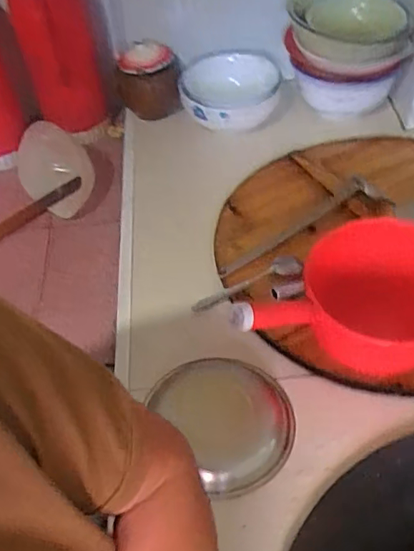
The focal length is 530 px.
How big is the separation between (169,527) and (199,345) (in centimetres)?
38.8

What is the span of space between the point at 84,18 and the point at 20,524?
38.54 inches

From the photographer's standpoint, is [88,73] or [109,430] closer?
[109,430]

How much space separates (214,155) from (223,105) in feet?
0.400

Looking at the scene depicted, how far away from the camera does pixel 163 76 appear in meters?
1.032

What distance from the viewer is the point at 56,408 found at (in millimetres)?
283

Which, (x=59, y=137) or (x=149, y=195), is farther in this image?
(x=149, y=195)

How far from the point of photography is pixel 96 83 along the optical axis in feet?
3.646

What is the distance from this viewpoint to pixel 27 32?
1052 mm

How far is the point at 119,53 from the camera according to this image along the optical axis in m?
1.066

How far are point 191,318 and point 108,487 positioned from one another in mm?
446

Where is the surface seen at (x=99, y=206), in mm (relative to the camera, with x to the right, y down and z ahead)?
(-196, -122, 984)

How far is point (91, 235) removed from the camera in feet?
3.047

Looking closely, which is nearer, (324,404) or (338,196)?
(324,404)

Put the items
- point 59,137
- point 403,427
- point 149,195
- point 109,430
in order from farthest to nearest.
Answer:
point 149,195, point 59,137, point 403,427, point 109,430

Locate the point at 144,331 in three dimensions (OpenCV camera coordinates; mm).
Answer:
(-88, 80, 735)

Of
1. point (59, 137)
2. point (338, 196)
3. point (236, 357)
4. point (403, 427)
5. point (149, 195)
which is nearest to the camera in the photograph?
point (403, 427)

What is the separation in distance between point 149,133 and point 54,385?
3.118ft

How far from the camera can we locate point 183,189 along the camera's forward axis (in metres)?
1.226

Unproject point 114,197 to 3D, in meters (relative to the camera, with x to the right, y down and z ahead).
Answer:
(-0.172, -0.142, 1.005)

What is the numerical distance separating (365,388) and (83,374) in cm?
46.1

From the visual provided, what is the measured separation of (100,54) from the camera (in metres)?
1.065

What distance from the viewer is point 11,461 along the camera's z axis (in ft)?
0.790
